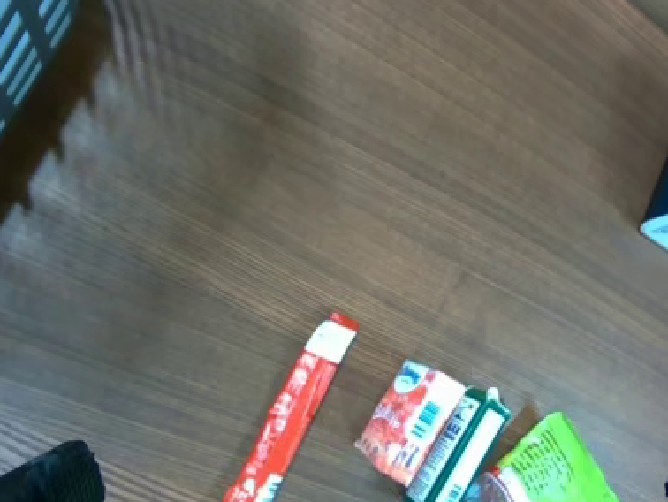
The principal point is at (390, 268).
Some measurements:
**Where in 3D space is the snack packet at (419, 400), relative to the camera? Use the camera axes x right, y down, z forward and give the answer in millimeters.**
20, 86, 372

